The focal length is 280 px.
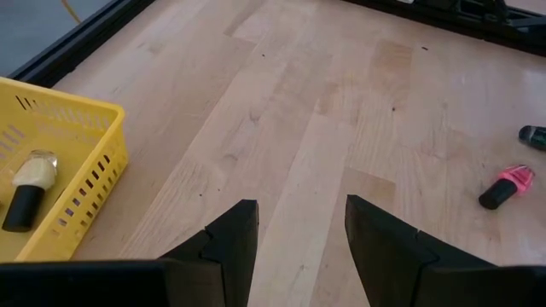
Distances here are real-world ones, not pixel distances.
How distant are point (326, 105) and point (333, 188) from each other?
9.6cm

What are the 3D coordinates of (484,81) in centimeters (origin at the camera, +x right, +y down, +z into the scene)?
(25.8, -9.3, 33.7)

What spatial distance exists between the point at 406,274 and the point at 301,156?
194mm

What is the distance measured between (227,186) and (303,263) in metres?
0.087

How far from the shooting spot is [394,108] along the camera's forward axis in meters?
0.300

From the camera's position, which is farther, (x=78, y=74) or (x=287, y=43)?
(x=287, y=43)

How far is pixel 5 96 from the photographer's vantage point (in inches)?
8.10

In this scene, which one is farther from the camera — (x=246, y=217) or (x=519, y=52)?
(x=519, y=52)

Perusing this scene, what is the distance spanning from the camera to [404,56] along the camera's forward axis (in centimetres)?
34.9

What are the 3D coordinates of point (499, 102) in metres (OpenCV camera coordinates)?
(0.262, -0.063, 0.319)

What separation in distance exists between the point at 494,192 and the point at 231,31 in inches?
12.93

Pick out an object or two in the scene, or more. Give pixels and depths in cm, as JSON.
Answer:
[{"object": "pale bottle", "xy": [31, 184], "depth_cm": 20.1}]

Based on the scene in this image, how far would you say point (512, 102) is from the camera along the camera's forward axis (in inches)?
12.65

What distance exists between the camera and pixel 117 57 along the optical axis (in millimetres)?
304

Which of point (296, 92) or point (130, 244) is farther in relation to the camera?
point (296, 92)

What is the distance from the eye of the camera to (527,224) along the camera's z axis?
0.788 feet

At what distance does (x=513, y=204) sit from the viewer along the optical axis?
25.0 centimetres

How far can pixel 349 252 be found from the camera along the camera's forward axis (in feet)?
0.702
